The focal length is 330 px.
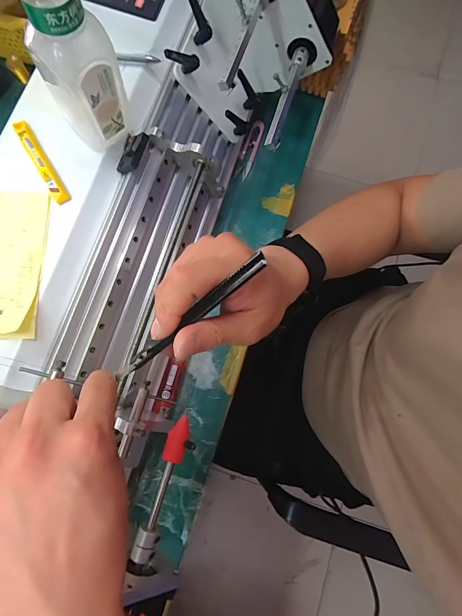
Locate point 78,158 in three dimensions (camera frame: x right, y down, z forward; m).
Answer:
(-0.162, -0.158, 0.346)

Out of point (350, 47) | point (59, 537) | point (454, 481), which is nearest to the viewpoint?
point (59, 537)

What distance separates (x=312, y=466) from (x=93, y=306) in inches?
17.26

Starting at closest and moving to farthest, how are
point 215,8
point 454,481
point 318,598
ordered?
point 454,481 → point 215,8 → point 318,598

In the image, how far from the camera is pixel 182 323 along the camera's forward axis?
0.212m

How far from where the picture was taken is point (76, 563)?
16.2cm

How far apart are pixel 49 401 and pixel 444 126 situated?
1.873m

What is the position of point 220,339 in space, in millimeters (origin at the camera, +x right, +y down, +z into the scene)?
(-7, 21, 221)

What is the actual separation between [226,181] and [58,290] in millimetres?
293

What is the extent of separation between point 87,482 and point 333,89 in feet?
2.002

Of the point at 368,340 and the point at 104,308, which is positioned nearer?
the point at 104,308

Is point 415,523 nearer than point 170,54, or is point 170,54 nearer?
point 415,523

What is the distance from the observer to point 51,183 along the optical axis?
332 mm

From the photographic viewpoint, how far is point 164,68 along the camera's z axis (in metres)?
0.384

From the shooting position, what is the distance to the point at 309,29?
1.241ft

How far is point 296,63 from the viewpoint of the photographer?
1.295ft

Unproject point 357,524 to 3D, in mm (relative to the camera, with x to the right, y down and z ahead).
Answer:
(191, 327, 494)

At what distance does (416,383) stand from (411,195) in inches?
8.15

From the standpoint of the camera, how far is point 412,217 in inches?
14.00

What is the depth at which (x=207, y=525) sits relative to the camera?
41.02 inches

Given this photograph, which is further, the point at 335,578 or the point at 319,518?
the point at 335,578

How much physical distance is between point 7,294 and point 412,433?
15.37 inches

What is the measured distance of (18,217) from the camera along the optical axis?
0.332 meters
